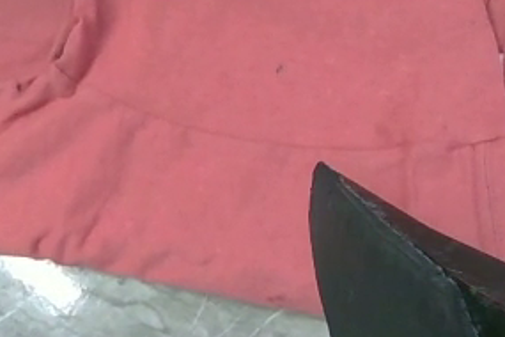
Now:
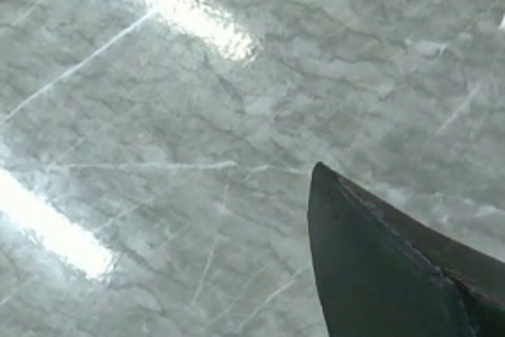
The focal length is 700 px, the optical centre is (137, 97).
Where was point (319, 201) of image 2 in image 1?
on the gripper
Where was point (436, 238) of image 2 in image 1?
on the gripper
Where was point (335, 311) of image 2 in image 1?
on the gripper
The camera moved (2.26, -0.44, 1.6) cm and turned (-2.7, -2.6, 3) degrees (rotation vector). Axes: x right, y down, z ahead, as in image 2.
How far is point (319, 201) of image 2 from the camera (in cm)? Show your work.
In image 1: it moves with the camera, so can't triangulate
Depth ≈ 13.9 cm
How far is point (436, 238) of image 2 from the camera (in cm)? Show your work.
In image 1: it moves with the camera, so can't triangulate
Depth ≈ 10.3 cm
